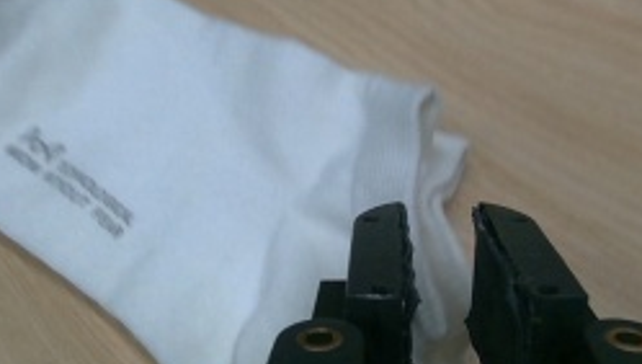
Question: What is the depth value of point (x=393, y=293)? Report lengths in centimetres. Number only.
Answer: 7.4

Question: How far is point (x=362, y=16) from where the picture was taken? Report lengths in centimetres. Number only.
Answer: 18.0

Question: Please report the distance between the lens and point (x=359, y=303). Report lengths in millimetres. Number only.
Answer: 74

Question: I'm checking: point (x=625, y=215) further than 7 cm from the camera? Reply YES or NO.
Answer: YES

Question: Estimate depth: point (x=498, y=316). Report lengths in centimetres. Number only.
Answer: 8.1

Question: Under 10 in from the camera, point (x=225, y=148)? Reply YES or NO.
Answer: YES

